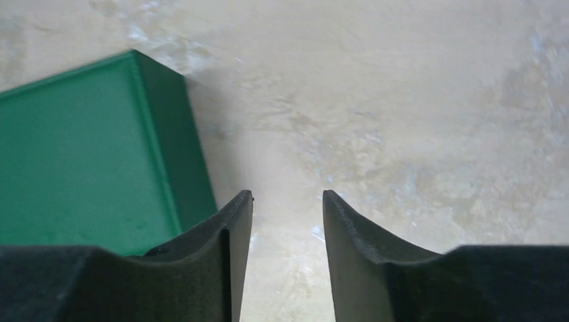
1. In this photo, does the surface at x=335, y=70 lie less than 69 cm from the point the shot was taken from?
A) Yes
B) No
A) Yes
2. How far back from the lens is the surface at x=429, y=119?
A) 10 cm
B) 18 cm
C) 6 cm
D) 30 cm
D) 30 cm
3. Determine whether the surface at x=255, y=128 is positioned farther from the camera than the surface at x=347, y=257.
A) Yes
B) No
A) Yes
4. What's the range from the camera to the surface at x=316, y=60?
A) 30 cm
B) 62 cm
A) 30 cm
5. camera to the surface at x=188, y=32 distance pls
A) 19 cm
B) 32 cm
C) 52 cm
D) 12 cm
B) 32 cm
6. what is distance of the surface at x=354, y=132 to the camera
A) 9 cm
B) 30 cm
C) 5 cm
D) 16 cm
B) 30 cm
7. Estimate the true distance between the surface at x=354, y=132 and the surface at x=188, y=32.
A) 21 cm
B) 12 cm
A) 21 cm
